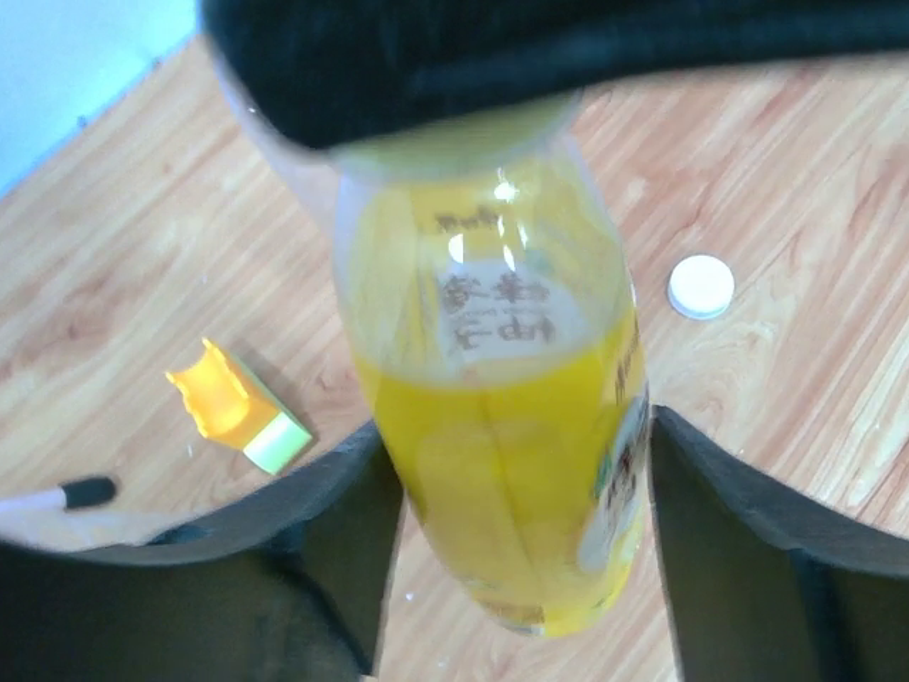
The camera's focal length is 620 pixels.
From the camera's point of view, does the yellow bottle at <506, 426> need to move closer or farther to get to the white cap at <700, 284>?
farther
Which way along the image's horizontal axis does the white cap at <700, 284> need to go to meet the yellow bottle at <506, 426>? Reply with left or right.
left
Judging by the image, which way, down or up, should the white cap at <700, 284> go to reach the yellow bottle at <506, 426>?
down
